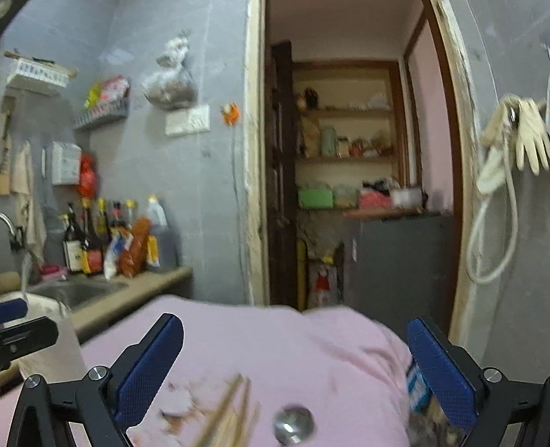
From the camera, how far is point (86, 260)? In millimetres, please. Number only. 749
If I'm looking through this camera, how far away is point (300, 211)? In millimetres, please. Number only. 2118
Estimate the depth separation of point (210, 28) relative to point (491, 143). In millimetres, please. Number only. 233
please estimate depth for point (256, 44)
In millimetres, please. Number only. 792
Distance from camera to point (309, 68): does it exceed 4000 millimeters? True or false? False.
Looking at this photo, what's the depth of point (341, 148)? In millimetres, please. Number only. 2005
